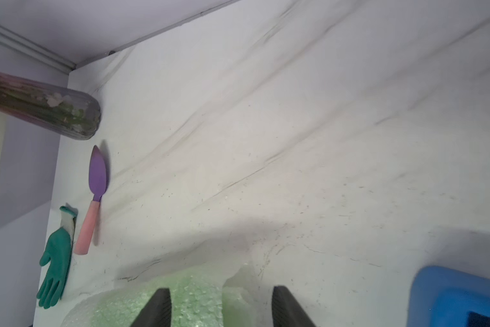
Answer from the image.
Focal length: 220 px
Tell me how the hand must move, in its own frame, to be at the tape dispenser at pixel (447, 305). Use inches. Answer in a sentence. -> Move the gripper 6.1 inches right, 2.0 inches down and 1.3 inches forward.
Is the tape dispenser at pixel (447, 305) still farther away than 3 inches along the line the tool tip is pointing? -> no
